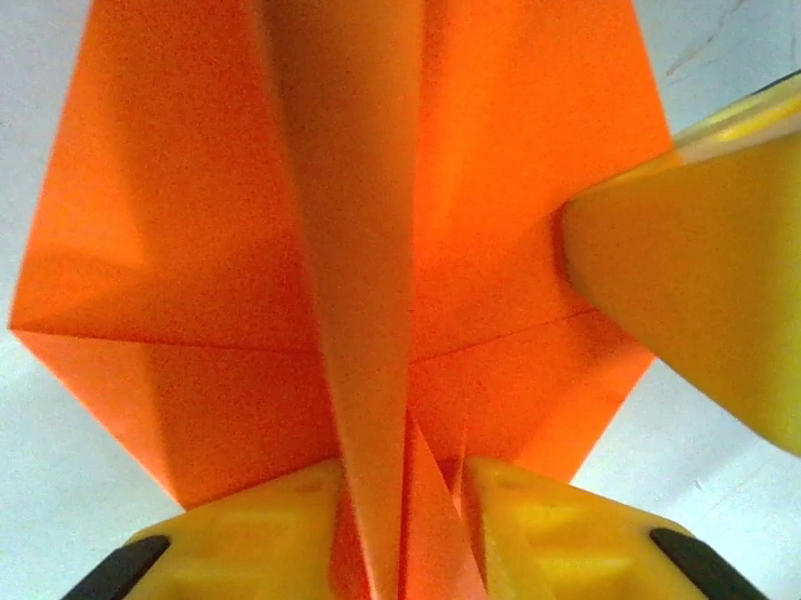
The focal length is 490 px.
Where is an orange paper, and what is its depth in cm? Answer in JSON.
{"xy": [293, 246], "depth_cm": 7.9}
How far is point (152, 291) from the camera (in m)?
0.074
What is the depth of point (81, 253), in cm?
7.0
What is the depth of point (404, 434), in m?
0.088
